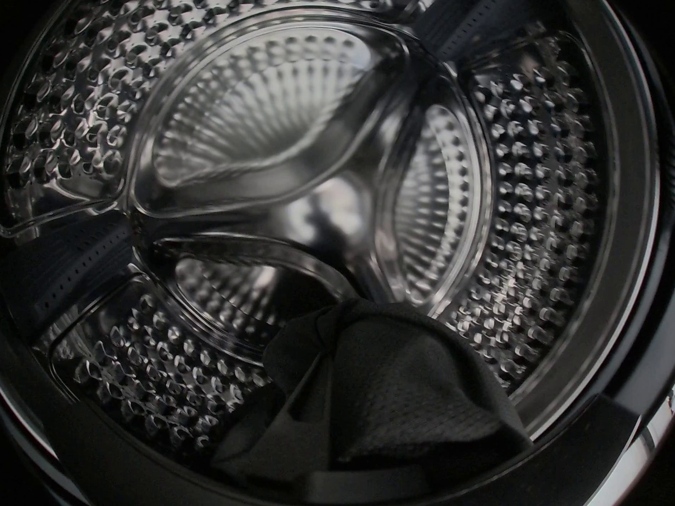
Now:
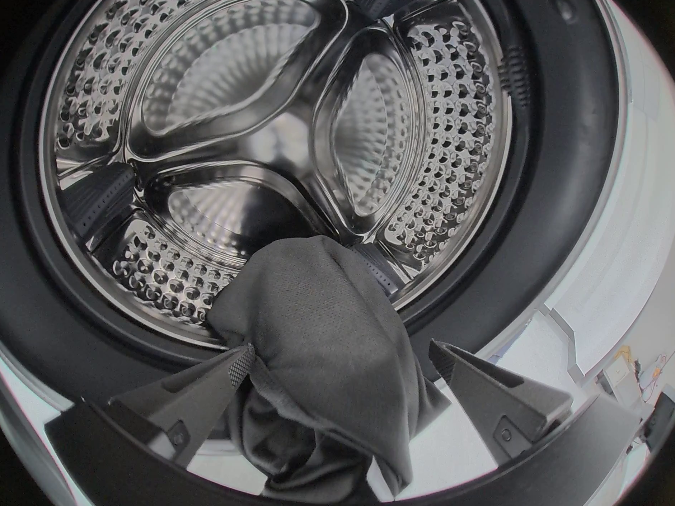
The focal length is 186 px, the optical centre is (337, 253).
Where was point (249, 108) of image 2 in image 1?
[287, 165]
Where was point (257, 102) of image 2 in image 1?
[297, 158]
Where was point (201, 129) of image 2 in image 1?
[225, 186]
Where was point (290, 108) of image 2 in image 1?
[341, 172]
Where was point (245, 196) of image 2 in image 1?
[274, 280]
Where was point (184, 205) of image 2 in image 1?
[196, 280]
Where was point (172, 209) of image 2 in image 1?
[180, 284]
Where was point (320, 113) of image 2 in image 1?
[378, 178]
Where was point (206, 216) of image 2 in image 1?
[223, 297]
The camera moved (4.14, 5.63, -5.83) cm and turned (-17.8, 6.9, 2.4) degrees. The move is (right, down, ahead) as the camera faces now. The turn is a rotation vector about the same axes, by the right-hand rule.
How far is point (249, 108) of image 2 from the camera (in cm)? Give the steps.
Match in image 1: (287, 165)
Lens distortion: too large to triangulate
Depth by eye ≈ 18.2 cm
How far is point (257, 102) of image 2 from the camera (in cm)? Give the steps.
Match in image 1: (297, 158)
Lens distortion: too large to triangulate
Depth by eye ≈ 18.1 cm
